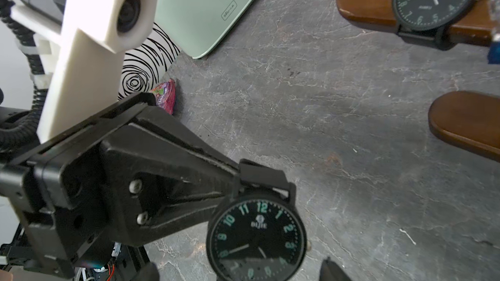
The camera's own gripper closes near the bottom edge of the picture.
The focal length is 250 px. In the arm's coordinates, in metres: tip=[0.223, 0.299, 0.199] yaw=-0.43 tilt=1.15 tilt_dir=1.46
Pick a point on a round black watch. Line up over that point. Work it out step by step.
Round black watch: at (256, 241)
Going straight down, the gripper lands at: (244, 273)
Gap right in the picture ≈ 0.007 m
Gap up in the picture ≈ 0.010 m
Picture right, in the arm's axes = (cos(yaw), sin(yaw)) = (cos(-0.43), sin(-0.43)) = (0.909, -0.417)
Picture up, in the arm's axes = (-sin(yaw), cos(yaw)) = (0.417, 0.909)
Move = gap right · picture right + gap up · picture up = 0.007 · (0.909, -0.417) + 0.010 · (0.417, 0.909) = (0.011, 0.006) m
Goal = tip + move = (0.223, 0.299) + (0.011, 0.006) = (0.234, 0.305) m
Length of the move = √(0.011² + 0.006²) = 0.013 m
Lined up already (within 0.02 m)? 0.013 < 0.02, so yes
